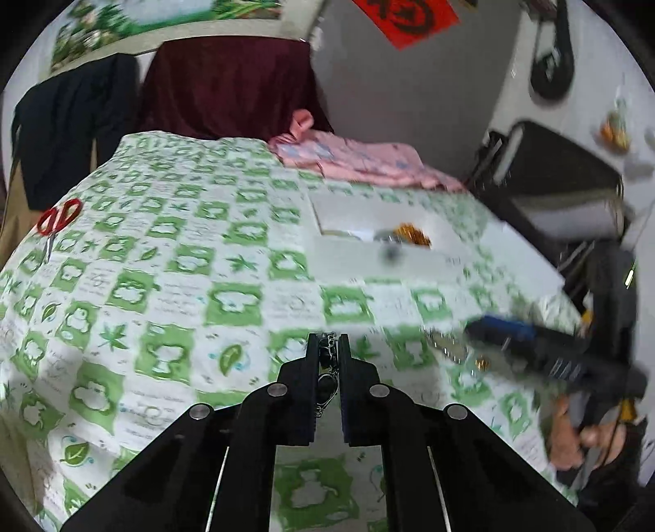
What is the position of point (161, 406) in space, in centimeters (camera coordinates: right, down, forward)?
(-10.0, 7.7, 11.1)

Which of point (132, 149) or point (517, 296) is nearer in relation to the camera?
point (517, 296)

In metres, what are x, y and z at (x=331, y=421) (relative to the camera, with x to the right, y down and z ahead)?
(0.002, 0.088, 0.137)

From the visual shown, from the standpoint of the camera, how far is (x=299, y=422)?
6.8 cm

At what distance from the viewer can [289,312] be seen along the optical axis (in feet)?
0.636

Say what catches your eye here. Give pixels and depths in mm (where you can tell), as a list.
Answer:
- white box (369,254): 226 mm
- dark chain (328,360)

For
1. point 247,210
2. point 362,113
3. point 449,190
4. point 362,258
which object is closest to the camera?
point 362,258

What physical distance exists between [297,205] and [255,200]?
0.058 m

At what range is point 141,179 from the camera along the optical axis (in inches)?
11.98

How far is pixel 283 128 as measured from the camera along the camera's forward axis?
0.527 meters

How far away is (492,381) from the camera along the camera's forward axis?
7.20 inches

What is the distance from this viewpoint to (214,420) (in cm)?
6.1

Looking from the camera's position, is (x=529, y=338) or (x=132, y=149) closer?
(x=529, y=338)

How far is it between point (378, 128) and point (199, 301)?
0.839 m

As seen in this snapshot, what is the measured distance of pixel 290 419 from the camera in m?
0.069

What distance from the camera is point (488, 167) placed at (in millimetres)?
734

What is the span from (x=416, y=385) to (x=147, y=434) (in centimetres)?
18.5

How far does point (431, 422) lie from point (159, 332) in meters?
0.173
